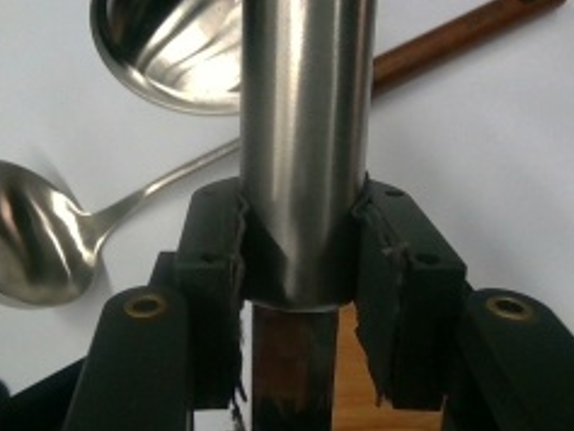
### What's the 3D distance pixel (219,381) to pixel (42,267)?
15.4 cm.

### What's the 3D distance pixel (366,272) to pixel (112,66)?
22.0 cm.

### What's the 3D distance pixel (311,349) to pixel (216,277)?
3.2 cm.

### Give me the depth of pixel (112,66).
26.5 cm.

### camera to pixel (311,349) distance pls
9.8 cm.

### Need to know the nearer one: pixel (216,277) or pixel (42,267).
Pixel (216,277).

### Which one is more distant from the lens: pixel (219,381) or pixel (49,194)?
Pixel (49,194).

